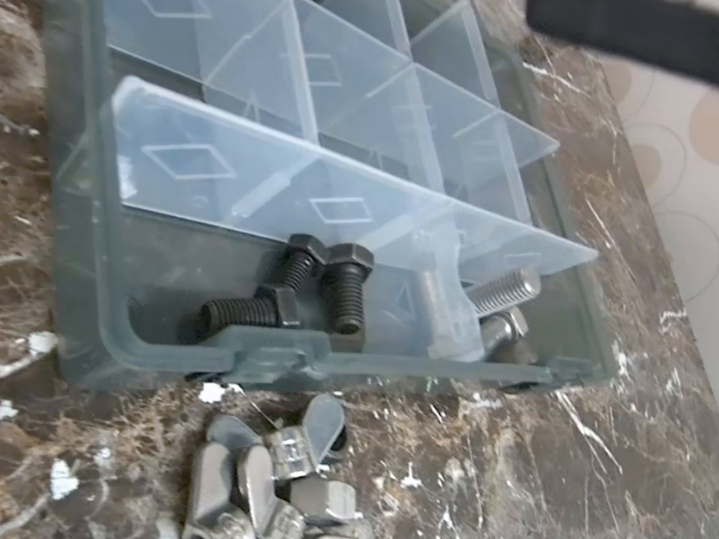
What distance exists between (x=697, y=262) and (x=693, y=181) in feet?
0.29

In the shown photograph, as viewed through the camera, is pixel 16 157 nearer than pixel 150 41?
Yes

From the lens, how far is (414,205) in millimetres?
248

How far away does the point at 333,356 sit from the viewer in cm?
18.3

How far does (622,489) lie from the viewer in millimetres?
433

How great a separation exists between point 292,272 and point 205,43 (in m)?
0.09

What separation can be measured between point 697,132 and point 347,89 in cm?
63.7

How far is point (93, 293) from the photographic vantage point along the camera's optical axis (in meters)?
0.14

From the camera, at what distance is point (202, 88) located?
0.25m

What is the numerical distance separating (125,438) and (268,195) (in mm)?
97

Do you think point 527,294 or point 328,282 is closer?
point 328,282

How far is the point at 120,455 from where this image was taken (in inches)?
6.56

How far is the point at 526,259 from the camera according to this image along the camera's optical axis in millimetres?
344

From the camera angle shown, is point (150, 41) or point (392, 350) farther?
point (392, 350)

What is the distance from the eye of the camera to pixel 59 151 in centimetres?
17.0

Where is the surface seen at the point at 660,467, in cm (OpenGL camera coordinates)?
(21.7, -14.3, -49.7)

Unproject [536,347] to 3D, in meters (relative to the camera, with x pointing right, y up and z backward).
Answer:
(0.098, -0.045, -0.376)
